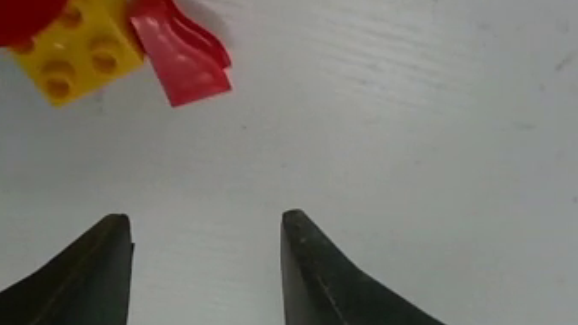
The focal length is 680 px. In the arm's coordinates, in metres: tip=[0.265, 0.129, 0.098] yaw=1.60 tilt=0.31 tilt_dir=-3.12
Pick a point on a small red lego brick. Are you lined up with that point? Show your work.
Small red lego brick: pixel (188, 60)
Spot straight below the gripper: (211, 92)
Error right in the image: about -0.006 m
Error up in the image: about 0.010 m
Image right, in the arm's axes = (cos(yaw), sin(yaw)) = (cos(1.60), sin(1.60)) = (-0.029, 1.000)
Image up, in the arm's axes = (-sin(yaw), cos(yaw)) = (-1.000, -0.029)
Move = error right * image right + error up * image up = -0.006 * (-0.029, 1.000) + 0.010 * (-1.000, -0.029) = (-0.010, -0.006) m
Goal = tip + move = (0.265, 0.129) + (-0.010, -0.006) = (0.255, 0.123) m
Distance to move = sqrt((-0.010)^2 + (-0.006)^2) = 0.012 m
Lined up (within 0.02 m)? 0.012 < 0.02, so yes
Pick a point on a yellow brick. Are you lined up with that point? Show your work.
Yellow brick: pixel (86, 48)
Spot straight below the gripper: (211, 92)
Error right in the image: about -0.033 m
Error up in the image: about 0.018 m
Image right, in the arm's axes = (cos(yaw), sin(yaw)) = (cos(1.60), sin(1.60)) = (-0.029, 1.000)
Image up, in the arm's axes = (-sin(yaw), cos(yaw)) = (-1.000, -0.029)
Move = error right * image right + error up * image up = -0.033 * (-0.029, 1.000) + 0.018 * (-1.000, -0.029) = (-0.017, -0.034) m
Goal = tip + move = (0.265, 0.129) + (-0.017, -0.034) = (0.248, 0.095) m
Distance to move = sqrt((-0.017)^2 + (-0.034)^2) = 0.038 m
Lined up (within 0.02 m)? 0.038 >= 0.02, so no
